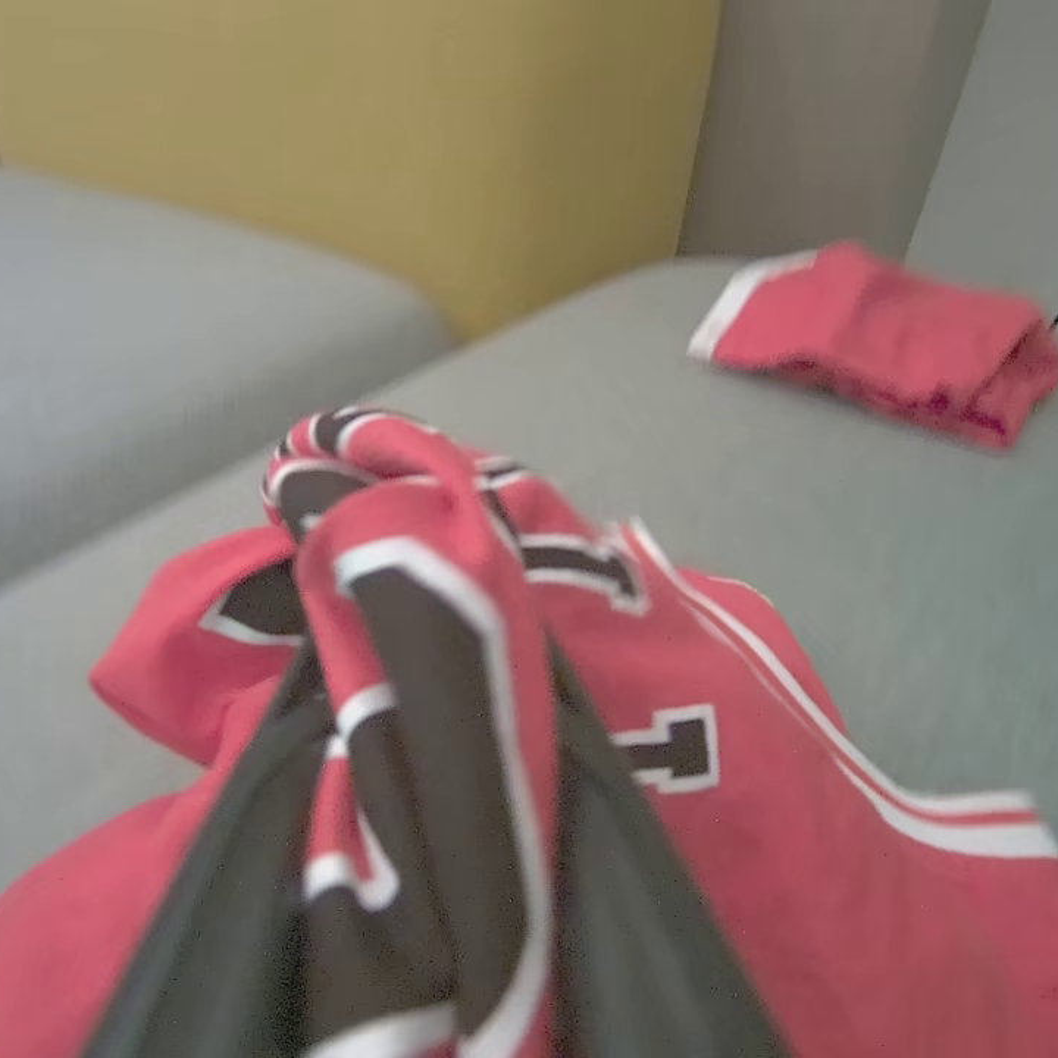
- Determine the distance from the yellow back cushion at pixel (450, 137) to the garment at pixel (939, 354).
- around 0.448 m
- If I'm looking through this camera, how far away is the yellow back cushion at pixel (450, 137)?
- around 0.612 m
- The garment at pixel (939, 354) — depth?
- around 0.329 m
